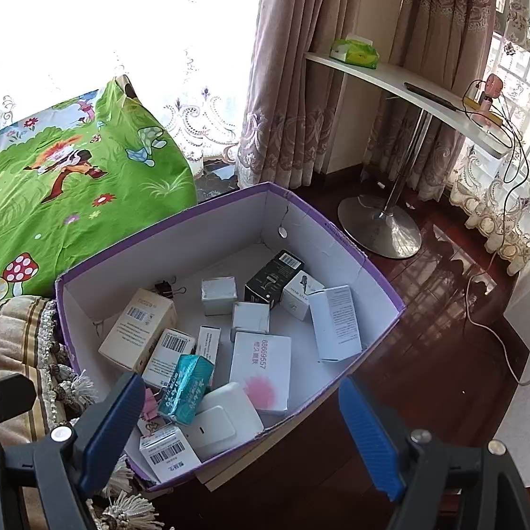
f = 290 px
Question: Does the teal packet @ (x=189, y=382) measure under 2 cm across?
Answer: no

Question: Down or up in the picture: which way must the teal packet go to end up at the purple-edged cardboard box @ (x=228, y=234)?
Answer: up

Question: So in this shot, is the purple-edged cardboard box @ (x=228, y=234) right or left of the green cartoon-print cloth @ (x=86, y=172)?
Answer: right

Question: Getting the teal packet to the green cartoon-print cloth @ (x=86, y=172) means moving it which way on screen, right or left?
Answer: left

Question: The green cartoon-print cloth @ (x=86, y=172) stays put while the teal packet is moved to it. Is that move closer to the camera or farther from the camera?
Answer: farther

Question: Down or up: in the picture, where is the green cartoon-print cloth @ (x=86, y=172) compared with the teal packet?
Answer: up

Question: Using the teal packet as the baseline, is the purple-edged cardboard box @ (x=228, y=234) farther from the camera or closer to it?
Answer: farther

